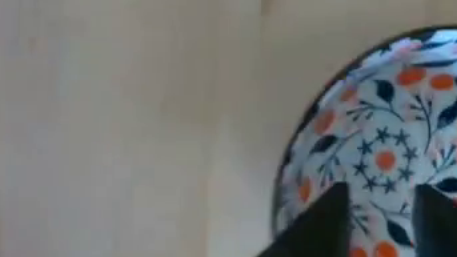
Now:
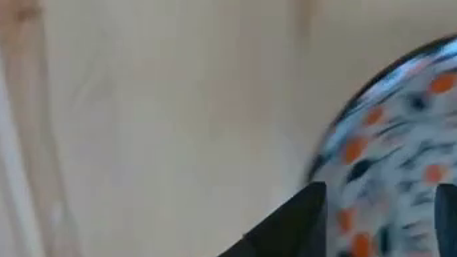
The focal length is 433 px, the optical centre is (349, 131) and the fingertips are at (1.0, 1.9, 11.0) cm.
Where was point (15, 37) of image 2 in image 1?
out of view
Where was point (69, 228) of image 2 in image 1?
out of view
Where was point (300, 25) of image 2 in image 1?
[260, 11]
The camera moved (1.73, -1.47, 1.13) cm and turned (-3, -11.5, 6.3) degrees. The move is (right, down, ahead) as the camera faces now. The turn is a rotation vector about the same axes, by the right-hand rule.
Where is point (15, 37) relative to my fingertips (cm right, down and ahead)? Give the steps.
In image 1: out of view, so can't triangulate
Depth ~ 14.6 cm
Right of the camera = (x - centre x) * depth / focal length = (15 - 349) * 14.6 / 433 = -11.3 cm
Down from the camera = (y - centre y) * depth / focal length = (37 - 131) * 14.6 / 433 = -3.2 cm
From the fingertips = (right, down, depth) - fingertips = (-11.3, -3.2, 14.6) - (1.0, 1.9, 11.0) = (-12.3, -5.1, 3.6) cm
Would closing now pinch that exact spot? no
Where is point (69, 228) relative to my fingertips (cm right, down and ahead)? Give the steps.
In image 1: out of view, so can't triangulate
Depth ~ 16.7 cm
Right of the camera = (x - centre x) * depth / focal length = (69 - 349) * 16.7 / 433 = -10.8 cm
Down from the camera = (y - centre y) * depth / focal length = (228 - 131) * 16.7 / 433 = 3.7 cm
From the fingertips = (right, down, depth) - fingertips = (-10.8, 3.7, 16.7) - (1.0, 1.9, 11.0) = (-11.8, 1.8, 5.7) cm
Would closing now pinch that exact spot? no
